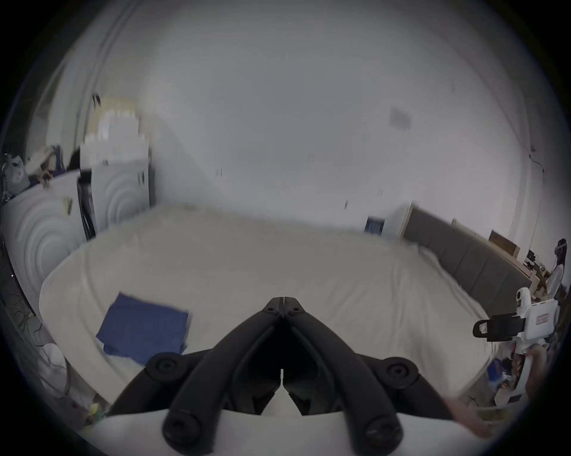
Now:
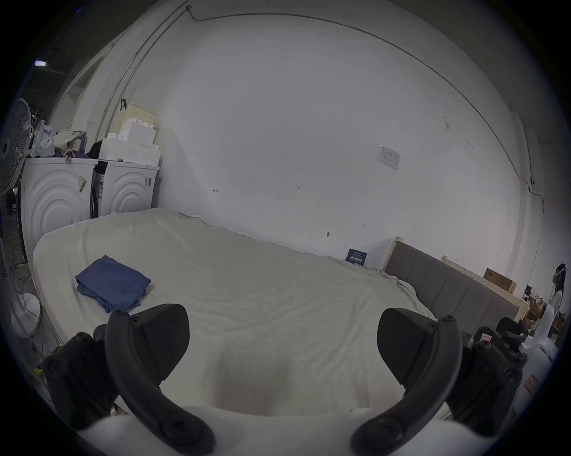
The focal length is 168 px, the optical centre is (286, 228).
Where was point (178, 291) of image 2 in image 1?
[223, 314]
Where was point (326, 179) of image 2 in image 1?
[341, 148]
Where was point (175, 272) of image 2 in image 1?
[207, 287]
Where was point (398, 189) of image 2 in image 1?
[411, 156]
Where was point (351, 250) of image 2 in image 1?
[369, 219]
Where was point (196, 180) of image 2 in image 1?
[195, 164]
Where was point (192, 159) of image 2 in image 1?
[187, 143]
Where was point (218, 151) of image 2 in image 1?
[216, 129]
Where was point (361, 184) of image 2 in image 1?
[376, 151]
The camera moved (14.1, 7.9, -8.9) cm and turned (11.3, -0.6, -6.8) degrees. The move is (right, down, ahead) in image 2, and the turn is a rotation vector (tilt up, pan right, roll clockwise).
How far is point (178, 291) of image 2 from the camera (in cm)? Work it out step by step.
Same point in image 1: (223, 314)
Lens distortion: too large to triangulate
Depth by eye ~ 43.5 cm
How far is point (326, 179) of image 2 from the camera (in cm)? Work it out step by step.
Same point in image 1: (341, 148)
Lens distortion: too large to triangulate
Depth by eye ~ 124.7 cm
